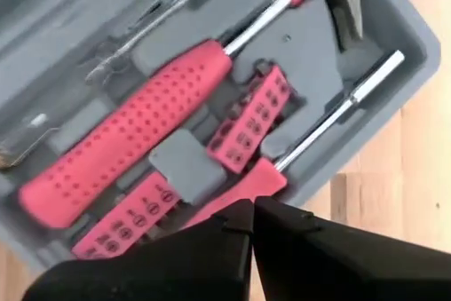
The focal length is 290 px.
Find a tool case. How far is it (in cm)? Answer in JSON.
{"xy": [20, 47], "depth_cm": 12.4}
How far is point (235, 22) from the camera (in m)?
0.133
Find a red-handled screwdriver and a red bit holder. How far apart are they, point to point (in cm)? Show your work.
Red-handled screwdriver: pixel (58, 194), depth ≈ 11.9 cm
Red bit holder: pixel (125, 225), depth ≈ 12.5 cm
Gap in the image plane ≈ 3.0 cm
Depth gap = 12.5 - 11.9 = 0.6 cm
Straight-line distance = √(gap in the image plane² + depth gap²) = √(3.0² + 0.6²) = 3.1 cm
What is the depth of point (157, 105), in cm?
12.5
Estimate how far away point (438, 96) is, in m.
0.163
